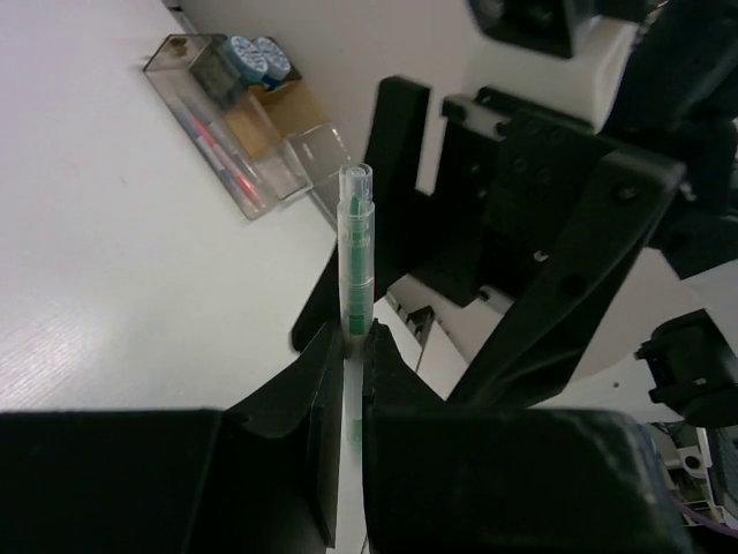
distance from camera to the spot at pixel <213, 458>? In m, please. Digits only.
0.037

Distance to the spot at pixel <172, 364> exceeds distance to the spot at pixel <1, 316> by how much? In m, please. Digits only.
0.093

Using depth, how far is the spot at pixel <172, 364> from the spot at pixel <213, 458>? In m, please. Digits only.
0.437

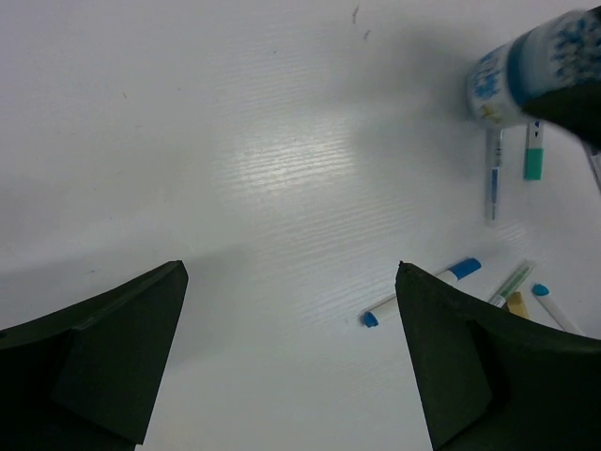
distance from camera to the spot at pixel <564, 57>? In m, please. Digits only.
0.230

Distance to the spot at pixel <424, 69> exceeds distance to the spot at pixel <131, 139> by how much? In m, please. Digits only.
0.073

Using depth, how far is the spot at pixel <131, 139> from the spot at pixel <564, 57>? In m, please. Digits only.
0.278

